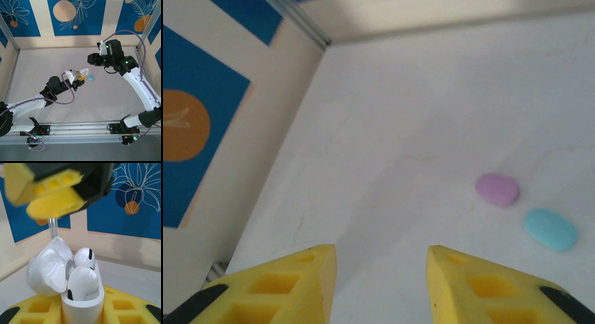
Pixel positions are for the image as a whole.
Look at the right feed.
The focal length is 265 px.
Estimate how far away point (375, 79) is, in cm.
63.8
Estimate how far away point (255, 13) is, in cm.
67.9
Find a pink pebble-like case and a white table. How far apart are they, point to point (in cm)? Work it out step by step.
Pink pebble-like case: at (496, 188), depth ≈ 38.1 cm
White table: at (386, 135), depth ≈ 55.8 cm
Gap in the image plane ≈ 17.9 cm
Depth gap = 55.8 - 38.1 = 17.7 cm
Total distance = √(gap in the image plane² + depth gap²) = √(17.9² + 17.7²) = 25.2 cm
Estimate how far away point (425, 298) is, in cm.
40.3
